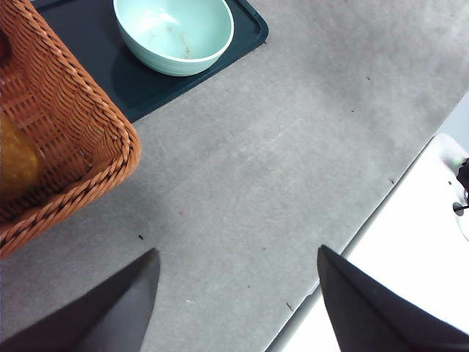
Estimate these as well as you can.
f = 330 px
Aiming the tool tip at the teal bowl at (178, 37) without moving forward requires 0.074 m left and 0.087 m up.
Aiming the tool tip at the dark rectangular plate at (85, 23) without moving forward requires 0.167 m left and 0.099 m up.
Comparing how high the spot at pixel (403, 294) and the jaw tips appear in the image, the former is lower.
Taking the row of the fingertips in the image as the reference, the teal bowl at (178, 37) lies above it.
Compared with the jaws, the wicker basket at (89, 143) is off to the left.
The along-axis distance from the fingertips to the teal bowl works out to 0.321 m.
